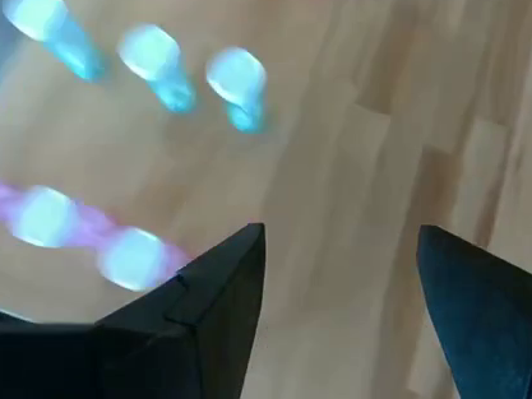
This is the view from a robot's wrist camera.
Operator: Is the white cap at pixel (35,9) at a distance of less than 30 cm from the tips of the gripper fingers?
Robot: Yes
